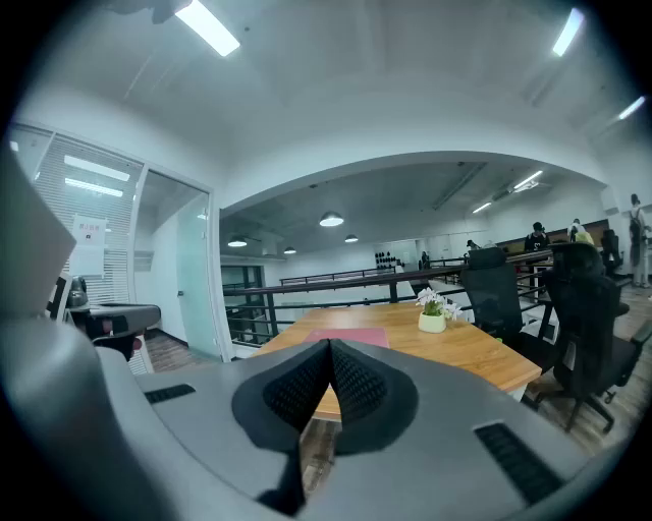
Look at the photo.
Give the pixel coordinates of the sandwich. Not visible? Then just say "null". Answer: null
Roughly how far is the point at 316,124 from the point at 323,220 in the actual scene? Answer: 192 centimetres
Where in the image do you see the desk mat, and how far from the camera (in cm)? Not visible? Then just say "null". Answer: 348,335, 74 centimetres
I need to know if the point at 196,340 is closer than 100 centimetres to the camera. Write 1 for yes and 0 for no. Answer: 0
